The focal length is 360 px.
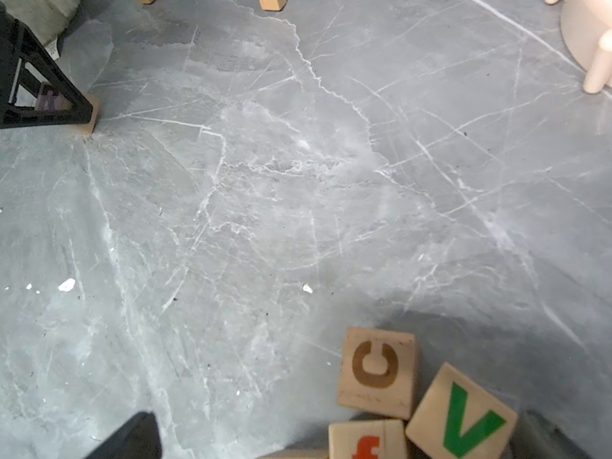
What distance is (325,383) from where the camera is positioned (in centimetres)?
18.0

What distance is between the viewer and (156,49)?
33.8 centimetres

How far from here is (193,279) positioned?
9.03 inches

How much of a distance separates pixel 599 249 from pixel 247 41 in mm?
278

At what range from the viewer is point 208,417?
0.634 feet

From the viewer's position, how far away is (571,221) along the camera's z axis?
17.0 cm

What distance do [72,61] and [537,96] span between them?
420 millimetres

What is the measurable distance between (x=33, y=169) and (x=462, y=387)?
371mm

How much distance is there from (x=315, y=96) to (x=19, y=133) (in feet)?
0.981

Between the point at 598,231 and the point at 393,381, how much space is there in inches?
4.72

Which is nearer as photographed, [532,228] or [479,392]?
[479,392]

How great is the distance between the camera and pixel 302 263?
0.686ft

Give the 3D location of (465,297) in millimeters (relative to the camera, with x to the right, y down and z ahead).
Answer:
(79, 31, 173)

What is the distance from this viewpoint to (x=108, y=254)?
261 mm

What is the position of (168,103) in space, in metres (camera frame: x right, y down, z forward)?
(-0.112, -0.097, 0.304)

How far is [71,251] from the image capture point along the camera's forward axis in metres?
0.274

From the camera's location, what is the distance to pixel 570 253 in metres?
0.165

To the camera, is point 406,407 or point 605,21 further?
point 605,21

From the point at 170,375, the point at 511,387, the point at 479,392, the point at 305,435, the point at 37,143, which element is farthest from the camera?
the point at 37,143

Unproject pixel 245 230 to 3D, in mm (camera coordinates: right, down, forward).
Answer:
(-37, 0, 230)

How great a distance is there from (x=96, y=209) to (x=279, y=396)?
0.198m

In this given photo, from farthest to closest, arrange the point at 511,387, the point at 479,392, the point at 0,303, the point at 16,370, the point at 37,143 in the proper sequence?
the point at 37,143 > the point at 0,303 > the point at 16,370 > the point at 511,387 > the point at 479,392

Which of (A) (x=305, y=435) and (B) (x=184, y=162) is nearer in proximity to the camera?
(A) (x=305, y=435)
